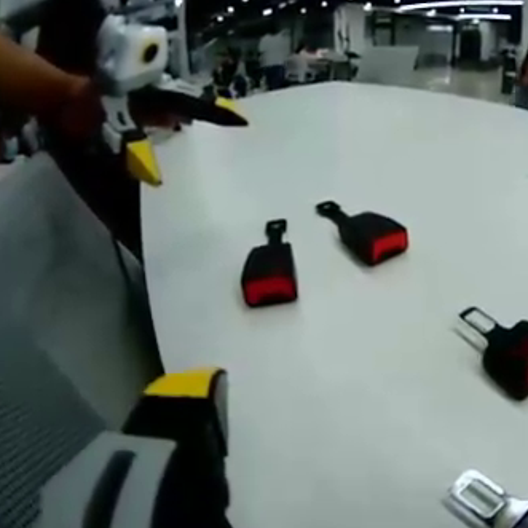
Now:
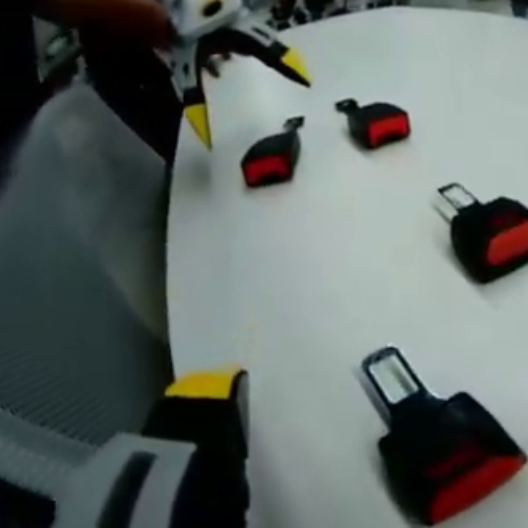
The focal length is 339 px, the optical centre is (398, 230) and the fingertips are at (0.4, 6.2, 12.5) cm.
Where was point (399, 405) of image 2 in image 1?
[494, 518]
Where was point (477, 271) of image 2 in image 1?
[514, 391]
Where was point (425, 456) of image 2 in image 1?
out of view
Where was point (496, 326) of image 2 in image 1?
out of view
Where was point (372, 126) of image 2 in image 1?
[374, 243]
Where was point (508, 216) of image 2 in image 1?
out of view
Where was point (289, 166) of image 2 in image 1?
[294, 286]
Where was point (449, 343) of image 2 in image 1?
[507, 456]
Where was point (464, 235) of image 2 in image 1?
[497, 359]
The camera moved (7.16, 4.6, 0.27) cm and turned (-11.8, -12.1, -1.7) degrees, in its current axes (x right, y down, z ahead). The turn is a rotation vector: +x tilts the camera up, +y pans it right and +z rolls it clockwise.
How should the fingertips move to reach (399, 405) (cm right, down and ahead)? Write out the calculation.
In image 1: (494, 518)
Lens distortion: too large to triangulate
Estimated depth ≈ 13.1 cm
Right of the camera ≈ 0.1 cm
Down from the camera ≈ 7.5 cm
From the fingertips = (right, down, depth) − fingertips = (0.1, 7.5, 13.1) − (0.4, 6.2, 12.5) = (-0.3, 1.3, 0.6) cm
Would the fingertips close on that exact spot? maybe
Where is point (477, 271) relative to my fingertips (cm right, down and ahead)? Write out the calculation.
In image 1: (514, 391)
Lens distortion: too large to triangulate
Estimated depth ≈ 19.6 cm
Right of the camera = (x − centre x) × depth ÷ focal length = (477 − 398) × 19.6 ÷ 339 = 4.6 cm
Down from the camera = (y − centre y) × depth ÷ focal length = (271 − 230) × 19.6 ÷ 339 = 2.4 cm
From the fingertips = (right, down, depth) − fingertips = (4.6, 2.4, 19.6) − (0.4, 6.2, 12.5) = (4.2, -3.8, 7.1) cm
Would the fingertips close on that exact spot? no
